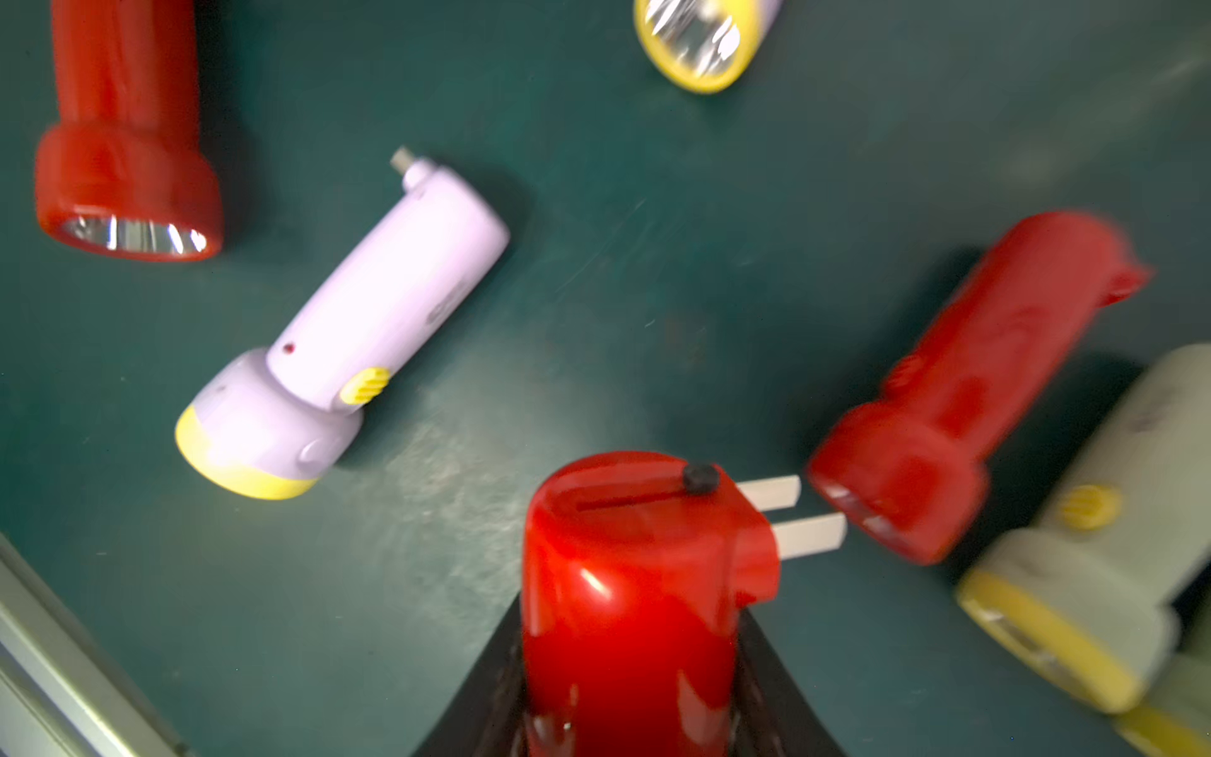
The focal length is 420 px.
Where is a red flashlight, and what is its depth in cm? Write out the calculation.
Position in the image: (897, 471)
Endpoints: (863, 527), (1093, 217)
Size in pixels = √((1093 − 863)² + (527 − 217)²) = 386 px
Real size ≈ 12.0 cm
Distance from the camera = focal length × real size ÷ size in pixels = 420 × 12.0 ÷ 386 = 13.1 cm
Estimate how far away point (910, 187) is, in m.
0.176
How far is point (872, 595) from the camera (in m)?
0.172
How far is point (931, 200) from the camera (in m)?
0.176
